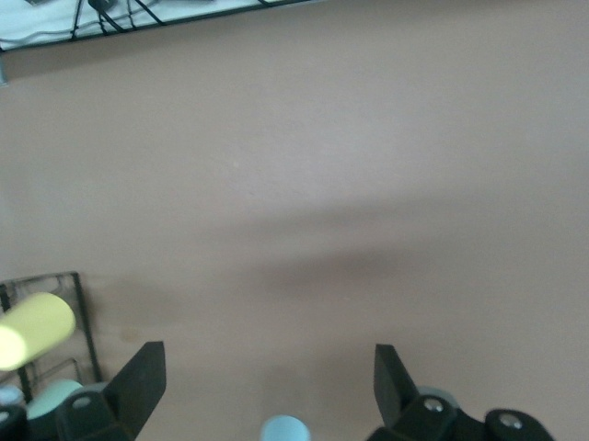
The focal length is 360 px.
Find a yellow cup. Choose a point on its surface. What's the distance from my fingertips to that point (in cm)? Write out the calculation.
Where the fingertips would meet: pixel (273, 351), depth ≈ 16.4 cm
Yellow cup: pixel (37, 330), depth ≈ 44.0 cm
Forward = object depth - fingertip depth = 44.0 - 16.4 = 27.6 cm
Right of the fingertips ≈ -31.3 cm
Down from the fingertips ≈ 7.6 cm
Total distance = √(forward² + right² + down²) = √(27.6² + (-31.3)² + 7.6²) = 42.4 cm
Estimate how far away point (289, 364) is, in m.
0.56
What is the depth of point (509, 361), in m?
0.53
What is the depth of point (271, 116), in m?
0.52
